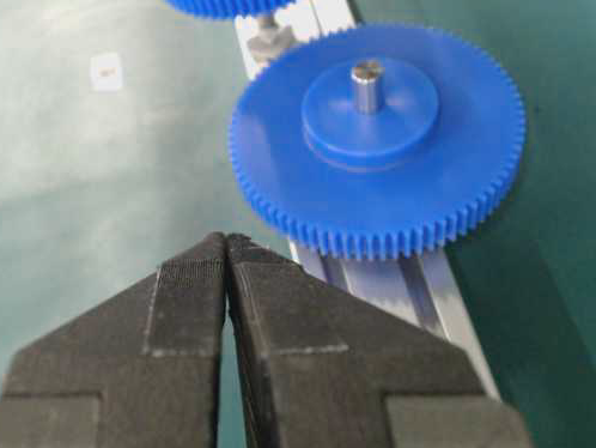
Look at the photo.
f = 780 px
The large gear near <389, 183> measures 12.8 cm across.
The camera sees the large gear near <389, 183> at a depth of 32.9 cm.
